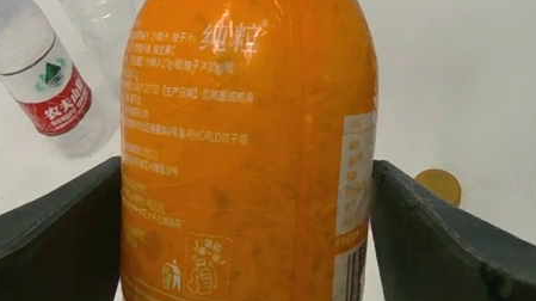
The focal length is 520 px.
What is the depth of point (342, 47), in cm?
10.9
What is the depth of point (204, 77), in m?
0.102
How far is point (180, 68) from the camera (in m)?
0.104
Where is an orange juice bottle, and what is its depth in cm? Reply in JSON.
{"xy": [251, 56], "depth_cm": 10.1}
